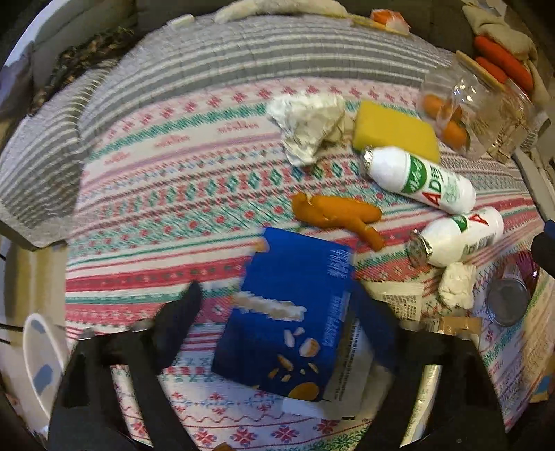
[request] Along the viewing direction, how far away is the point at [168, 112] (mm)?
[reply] Looks like 200 mm.
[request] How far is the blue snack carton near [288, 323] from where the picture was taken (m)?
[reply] About 0.099 m from the camera.
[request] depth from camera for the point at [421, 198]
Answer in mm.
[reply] It's roughly 149 mm from the lens.
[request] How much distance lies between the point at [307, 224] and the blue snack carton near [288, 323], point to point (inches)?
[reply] Around 3.0 in.
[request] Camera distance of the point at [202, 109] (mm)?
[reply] The point at [202, 109] sits about 202 mm away.
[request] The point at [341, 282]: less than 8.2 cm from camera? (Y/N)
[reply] N
